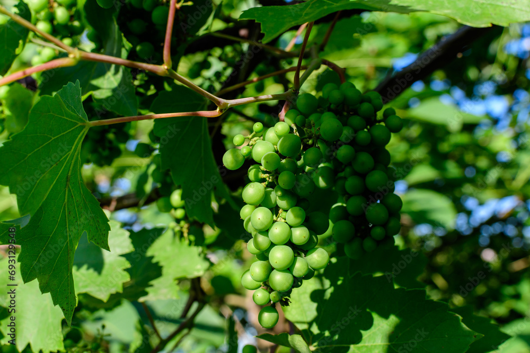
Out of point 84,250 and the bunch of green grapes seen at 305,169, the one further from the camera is point 84,250.
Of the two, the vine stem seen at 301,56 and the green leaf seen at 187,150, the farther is the green leaf.
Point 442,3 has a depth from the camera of 12.2 in.
